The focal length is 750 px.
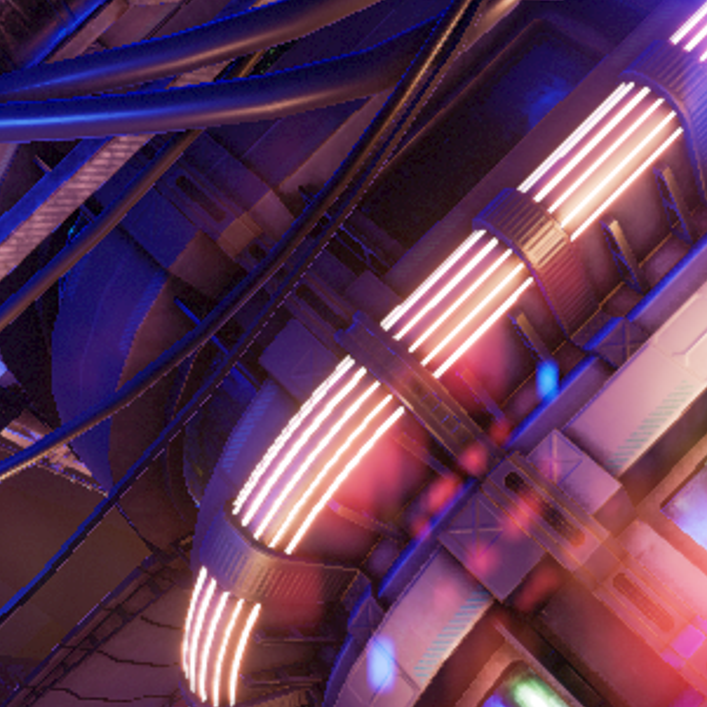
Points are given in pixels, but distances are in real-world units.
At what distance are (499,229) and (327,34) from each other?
3.88 metres

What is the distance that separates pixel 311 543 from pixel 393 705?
5.18 feet

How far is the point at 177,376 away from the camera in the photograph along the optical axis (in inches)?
345

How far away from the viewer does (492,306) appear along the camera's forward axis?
642 cm

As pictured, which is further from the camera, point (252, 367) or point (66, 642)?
point (66, 642)

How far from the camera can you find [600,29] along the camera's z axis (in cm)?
861

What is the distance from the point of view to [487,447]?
20.6ft

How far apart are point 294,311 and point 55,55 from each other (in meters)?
2.47

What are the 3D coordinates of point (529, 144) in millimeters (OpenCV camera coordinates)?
(1743, -1942, 7562)

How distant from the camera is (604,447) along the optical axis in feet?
19.3

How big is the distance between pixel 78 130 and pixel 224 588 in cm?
375

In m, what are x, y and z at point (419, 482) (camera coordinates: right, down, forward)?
(0.62, 1.20, 6.79)

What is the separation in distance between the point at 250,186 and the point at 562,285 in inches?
138

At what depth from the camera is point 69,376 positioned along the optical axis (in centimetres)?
932

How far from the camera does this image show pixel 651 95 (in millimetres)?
6646

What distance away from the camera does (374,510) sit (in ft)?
22.0

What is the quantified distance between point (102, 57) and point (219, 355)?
158 inches

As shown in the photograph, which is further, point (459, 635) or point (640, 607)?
point (459, 635)

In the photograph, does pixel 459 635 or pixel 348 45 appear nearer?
pixel 459 635

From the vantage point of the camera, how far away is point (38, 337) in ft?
36.9

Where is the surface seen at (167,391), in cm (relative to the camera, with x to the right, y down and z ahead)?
(-198, 50, 884)

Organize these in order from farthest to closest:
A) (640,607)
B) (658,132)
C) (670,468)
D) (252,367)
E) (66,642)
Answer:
1. (66,642)
2. (252,367)
3. (658,132)
4. (670,468)
5. (640,607)

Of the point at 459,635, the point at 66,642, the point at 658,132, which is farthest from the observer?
the point at 66,642
